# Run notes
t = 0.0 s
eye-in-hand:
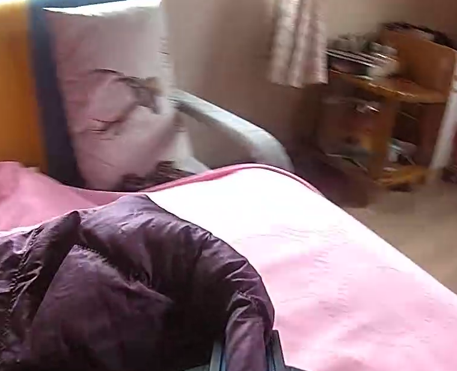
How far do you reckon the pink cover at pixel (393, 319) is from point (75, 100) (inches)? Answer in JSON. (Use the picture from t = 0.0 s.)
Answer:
{"answer_in": 34.5}
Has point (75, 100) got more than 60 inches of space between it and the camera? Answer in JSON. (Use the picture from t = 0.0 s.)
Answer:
{"answer": false}
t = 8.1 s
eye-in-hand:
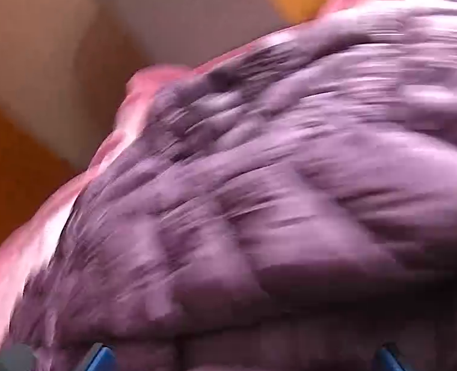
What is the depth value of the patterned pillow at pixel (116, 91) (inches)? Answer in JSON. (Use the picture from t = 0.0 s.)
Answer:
{"answer_in": 35.7}
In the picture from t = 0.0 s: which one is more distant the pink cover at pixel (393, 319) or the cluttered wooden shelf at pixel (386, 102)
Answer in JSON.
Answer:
{"answer": "cluttered wooden shelf"}
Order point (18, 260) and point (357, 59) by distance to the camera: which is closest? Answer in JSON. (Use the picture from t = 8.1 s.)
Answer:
{"answer": "point (357, 59)"}
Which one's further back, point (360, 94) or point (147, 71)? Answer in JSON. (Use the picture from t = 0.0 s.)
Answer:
{"answer": "point (360, 94)"}
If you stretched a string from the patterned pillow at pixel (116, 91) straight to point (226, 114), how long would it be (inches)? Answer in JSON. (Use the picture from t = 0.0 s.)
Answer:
{"answer_in": 11.5}
